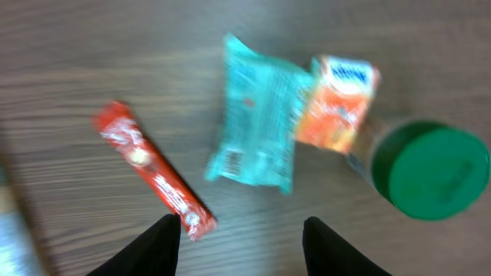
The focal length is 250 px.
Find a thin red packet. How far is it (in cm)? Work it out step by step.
Pixel: (120, 131)
Opposite edges: (105, 108), (203, 234)
Apparent span = √((203 - 105)² + (234 - 108)²) = 160 px
Physical span ≈ 15.9 cm
Depth = focal length × physical span / apparent span = 250 × 15.9 / 160 = 24.8 cm
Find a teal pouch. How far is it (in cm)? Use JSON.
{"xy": [268, 84], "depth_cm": 19.7}
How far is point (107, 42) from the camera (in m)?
0.214
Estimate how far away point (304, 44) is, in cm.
21.7
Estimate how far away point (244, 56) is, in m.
0.199
